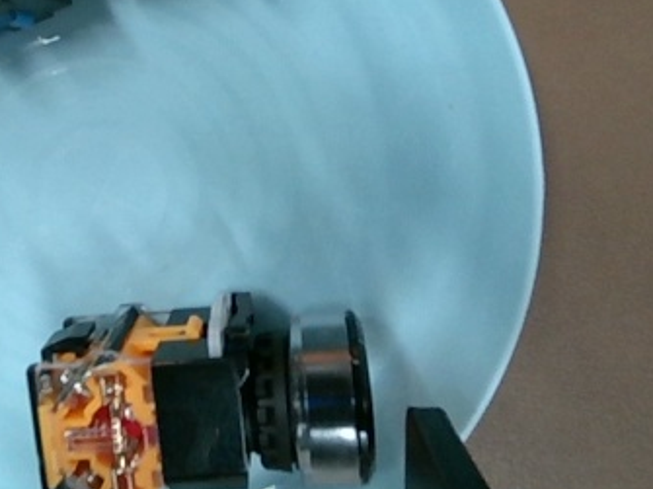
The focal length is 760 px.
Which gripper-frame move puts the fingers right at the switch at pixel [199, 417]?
right by 0.4 centimeters, up by 1.2 centimeters, back by 2.1 centimeters
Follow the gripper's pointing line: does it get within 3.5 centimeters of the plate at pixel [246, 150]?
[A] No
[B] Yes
A
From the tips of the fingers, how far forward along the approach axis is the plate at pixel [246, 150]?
0.6 centimeters
